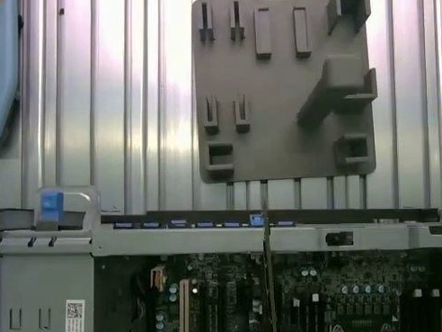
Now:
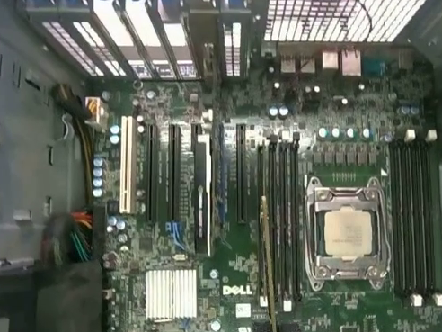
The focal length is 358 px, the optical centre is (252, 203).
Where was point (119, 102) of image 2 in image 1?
[174, 261]
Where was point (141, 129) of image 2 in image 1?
[195, 290]
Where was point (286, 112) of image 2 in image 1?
[315, 272]
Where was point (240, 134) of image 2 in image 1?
[276, 289]
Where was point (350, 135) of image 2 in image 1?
[368, 291]
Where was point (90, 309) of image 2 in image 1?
out of view
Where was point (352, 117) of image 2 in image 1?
[369, 272]
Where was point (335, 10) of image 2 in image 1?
hidden
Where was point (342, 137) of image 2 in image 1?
[361, 289]
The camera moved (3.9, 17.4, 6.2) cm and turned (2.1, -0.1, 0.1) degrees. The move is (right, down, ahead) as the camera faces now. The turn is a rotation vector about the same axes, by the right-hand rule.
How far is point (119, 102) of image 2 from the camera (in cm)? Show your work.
Match in image 1: (174, 261)
Lens distortion: small
Without the rotation = (174, 261) rotated by (-2.1, 0.1, -0.1) degrees = (174, 275)
Parallax in y = 275 - 102 = 173 px
Pixels from centre = 275 - 203 = 72 px
Depth = (focal length * move down - pixels from centre * move ahead) / parallax = (358 * 17.4 - 72 * 6.2) / 173 = (6229.2 - 446.4) / 173 = 5782.8 / 173 = 33.4 cm
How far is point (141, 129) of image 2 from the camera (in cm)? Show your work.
Match in image 1: (195, 290)
Lens distortion: small
Without the rotation = (195, 290) rotated by (-2.1, 0.1, -0.1) degrees = (195, 304)
Parallax in y = 304 - 129 = 175 px
Pixels from centre = 304 - 203 = 101 px
Depth = (focal length * move down - pixels from centre * move ahead) / parallax = (358 * 17.4 - 101 * 6.2) / 175 = (6229.2 - 626.2) / 175 = 5603 / 175 = 32.0 cm
